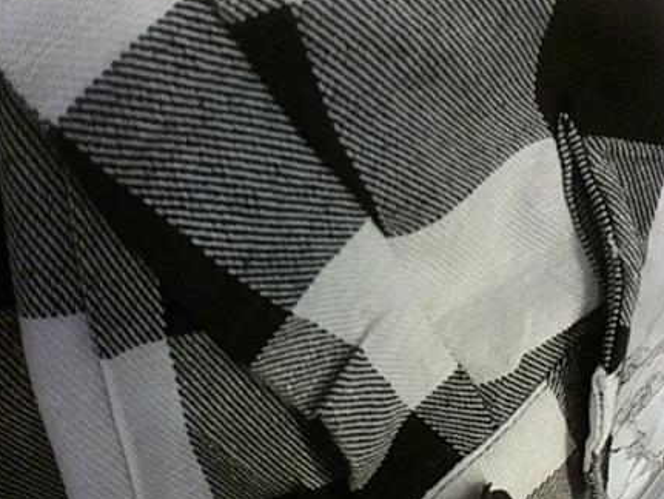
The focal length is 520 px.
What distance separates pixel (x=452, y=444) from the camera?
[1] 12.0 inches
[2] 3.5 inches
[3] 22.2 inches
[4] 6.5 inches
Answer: 2
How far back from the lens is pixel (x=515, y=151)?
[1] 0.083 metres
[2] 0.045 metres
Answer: 1
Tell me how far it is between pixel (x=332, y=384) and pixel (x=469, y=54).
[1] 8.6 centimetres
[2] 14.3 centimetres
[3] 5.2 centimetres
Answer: 3
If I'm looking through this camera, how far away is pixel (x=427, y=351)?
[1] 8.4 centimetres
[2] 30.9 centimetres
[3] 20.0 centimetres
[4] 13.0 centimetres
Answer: 1
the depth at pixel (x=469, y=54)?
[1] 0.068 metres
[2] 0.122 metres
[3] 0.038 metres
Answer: 1
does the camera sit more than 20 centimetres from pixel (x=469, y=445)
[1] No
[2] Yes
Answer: 1
